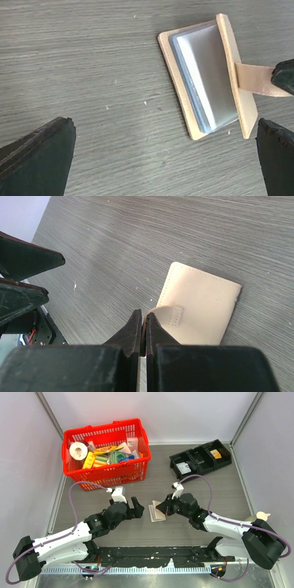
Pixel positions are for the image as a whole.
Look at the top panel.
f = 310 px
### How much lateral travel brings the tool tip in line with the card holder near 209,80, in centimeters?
3.9 right

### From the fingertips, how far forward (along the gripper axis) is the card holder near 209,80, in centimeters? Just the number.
11.5

